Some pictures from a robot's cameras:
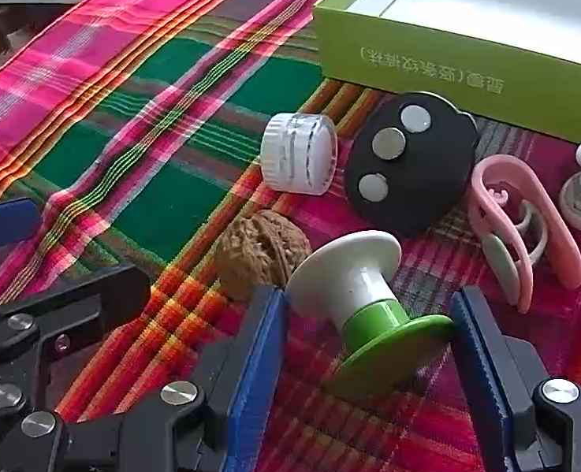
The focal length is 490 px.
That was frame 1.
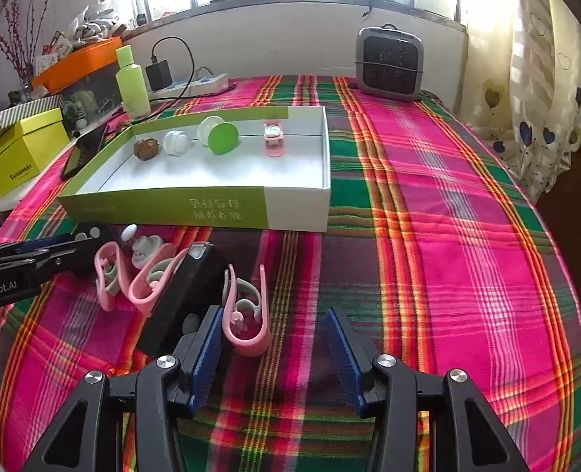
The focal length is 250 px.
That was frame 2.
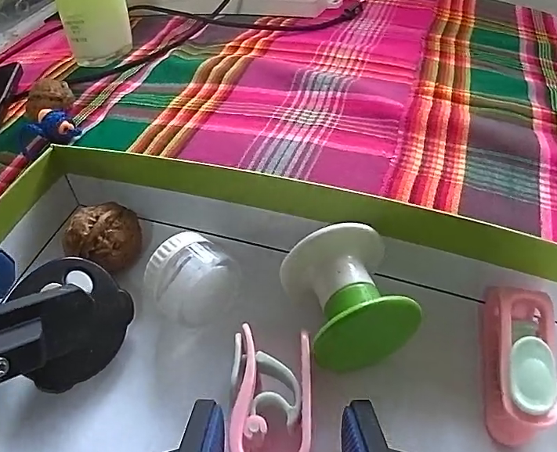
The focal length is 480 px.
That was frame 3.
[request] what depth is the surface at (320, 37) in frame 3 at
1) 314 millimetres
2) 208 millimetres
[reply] 1
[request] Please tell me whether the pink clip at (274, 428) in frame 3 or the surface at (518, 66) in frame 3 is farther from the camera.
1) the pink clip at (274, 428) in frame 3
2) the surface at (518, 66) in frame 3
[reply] 2
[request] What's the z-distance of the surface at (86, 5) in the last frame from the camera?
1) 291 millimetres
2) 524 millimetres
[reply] 1
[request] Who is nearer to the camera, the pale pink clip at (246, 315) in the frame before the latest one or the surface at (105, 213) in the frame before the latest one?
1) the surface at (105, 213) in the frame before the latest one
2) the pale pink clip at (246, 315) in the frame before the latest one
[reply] 2
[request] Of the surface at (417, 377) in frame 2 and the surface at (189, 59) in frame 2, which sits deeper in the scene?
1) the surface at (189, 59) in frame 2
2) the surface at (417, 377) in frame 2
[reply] 1
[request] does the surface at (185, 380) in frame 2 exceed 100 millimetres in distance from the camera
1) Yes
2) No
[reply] 2
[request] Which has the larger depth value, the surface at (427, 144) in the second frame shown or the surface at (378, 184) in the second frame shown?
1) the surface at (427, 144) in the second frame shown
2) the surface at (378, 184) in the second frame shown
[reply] 1
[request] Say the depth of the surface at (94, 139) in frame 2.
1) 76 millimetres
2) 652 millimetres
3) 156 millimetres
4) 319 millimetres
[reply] 4
